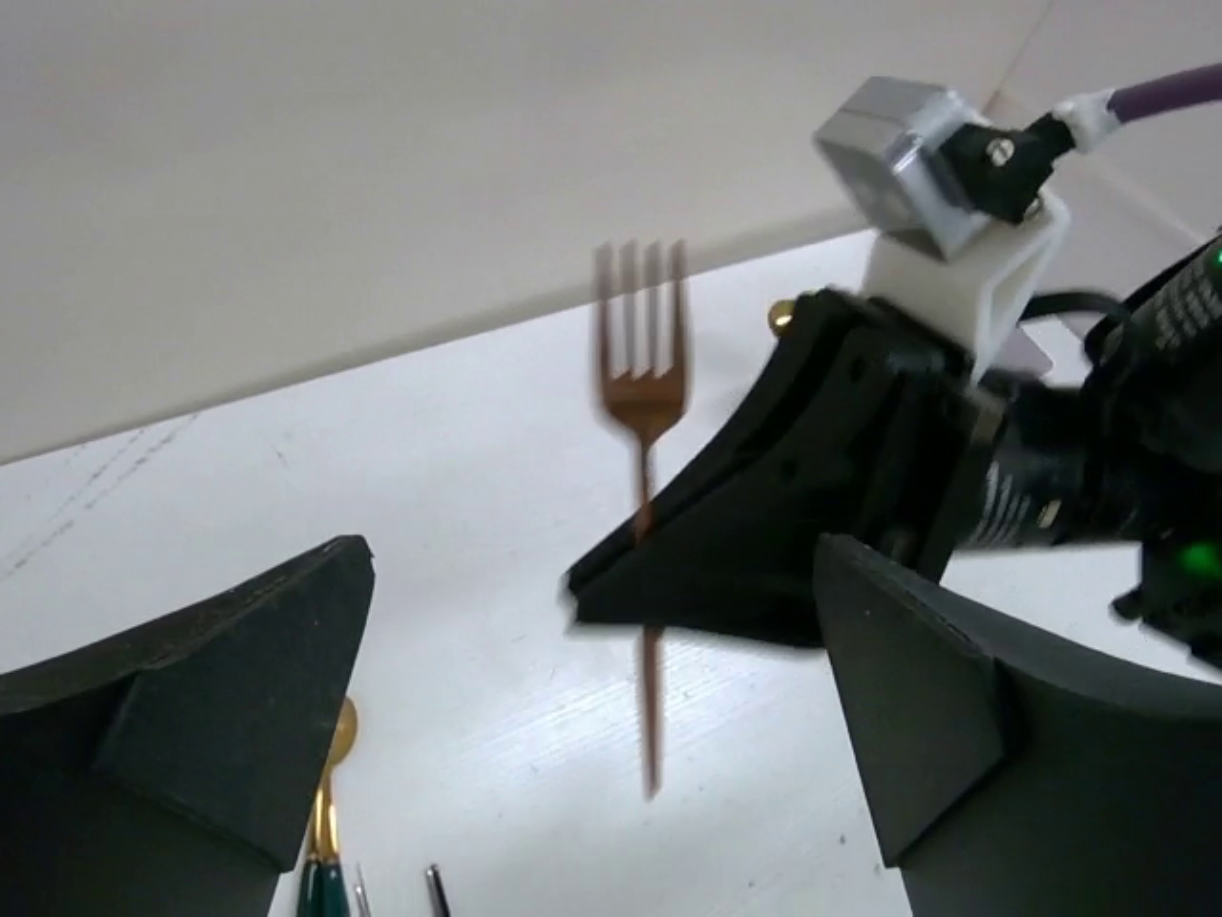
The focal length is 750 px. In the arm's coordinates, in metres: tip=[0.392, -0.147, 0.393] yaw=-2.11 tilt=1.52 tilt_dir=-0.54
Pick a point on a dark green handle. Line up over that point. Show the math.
Dark green handle: pixel (316, 889)
Where the gripper would land: (502, 858)
Error right in the image ≈ -0.103 m
Error up in the image ≈ -0.020 m
Image right, in the arm's axes = (cos(yaw), sin(yaw)) = (cos(-2.11), sin(-2.11)) = (-0.513, -0.858)
Image up, in the arm's axes = (-sin(yaw), cos(yaw)) = (0.858, -0.513)
Move = error right × image right + error up × image up = -0.103 × (-0.513, -0.858) + (-0.020) × (0.858, -0.513) = (0.036, 0.099) m
Target = tip + move = (0.392, -0.147) + (0.036, 0.099) = (0.428, -0.048) m
Distance to move = √(0.036² + 0.099²) = 0.105 m
Lined up before the move (within 0.02 m)? 0.105 ≥ 0.02, so no
